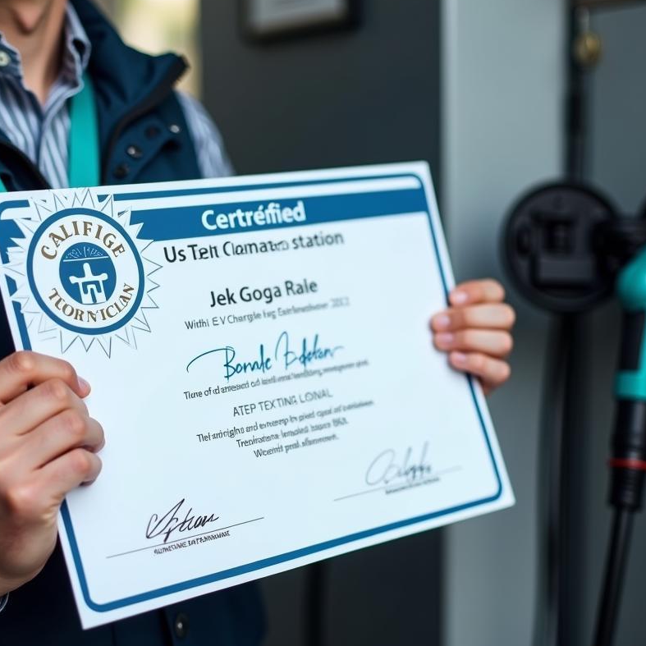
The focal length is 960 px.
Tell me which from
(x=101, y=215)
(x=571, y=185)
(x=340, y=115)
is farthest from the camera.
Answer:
(x=340, y=115)

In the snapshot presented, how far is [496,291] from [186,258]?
0.36 metres

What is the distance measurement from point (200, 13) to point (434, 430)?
978 mm

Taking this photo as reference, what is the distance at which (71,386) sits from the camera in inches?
29.8

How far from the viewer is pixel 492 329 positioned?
3.38 feet

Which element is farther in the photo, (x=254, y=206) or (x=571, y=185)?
(x=571, y=185)

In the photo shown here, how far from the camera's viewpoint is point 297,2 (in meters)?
1.47

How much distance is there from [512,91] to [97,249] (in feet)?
2.35

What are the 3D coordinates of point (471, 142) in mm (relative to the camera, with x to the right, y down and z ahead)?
(198, -241, 1287)

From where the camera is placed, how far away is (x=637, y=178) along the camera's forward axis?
126 centimetres

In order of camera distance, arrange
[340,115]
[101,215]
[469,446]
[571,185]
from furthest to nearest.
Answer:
[340,115] > [571,185] > [469,446] > [101,215]

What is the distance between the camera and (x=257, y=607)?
1185mm

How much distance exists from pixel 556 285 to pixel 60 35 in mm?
655

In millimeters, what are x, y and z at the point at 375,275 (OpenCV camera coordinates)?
(54, -49, 986)

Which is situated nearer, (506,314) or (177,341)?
(177,341)

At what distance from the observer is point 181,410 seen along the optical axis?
2.76 feet

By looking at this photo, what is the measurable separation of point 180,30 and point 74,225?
9603 mm

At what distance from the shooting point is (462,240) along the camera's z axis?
1298 mm

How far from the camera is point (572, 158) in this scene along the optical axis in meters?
1.35

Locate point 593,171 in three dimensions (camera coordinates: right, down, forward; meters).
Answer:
(0.37, -0.21, 1.33)

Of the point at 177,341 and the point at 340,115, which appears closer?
the point at 177,341

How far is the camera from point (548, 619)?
136 centimetres

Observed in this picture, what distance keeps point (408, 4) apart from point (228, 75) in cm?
41
